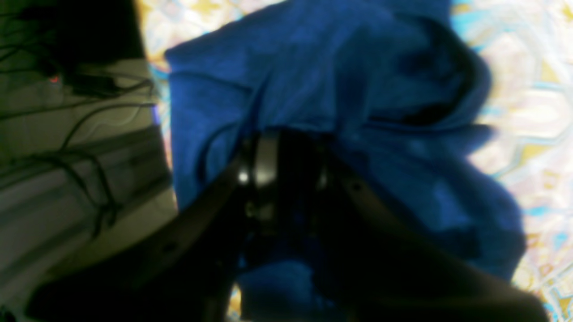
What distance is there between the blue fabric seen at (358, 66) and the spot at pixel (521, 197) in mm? Close to 139 mm.
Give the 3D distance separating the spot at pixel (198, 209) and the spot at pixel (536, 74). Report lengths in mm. It comes to 187 mm.
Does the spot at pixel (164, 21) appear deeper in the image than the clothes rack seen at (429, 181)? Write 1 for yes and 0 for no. I can't find the clothes rack in this picture.
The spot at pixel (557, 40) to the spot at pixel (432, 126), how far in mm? Estimated: 83 mm.
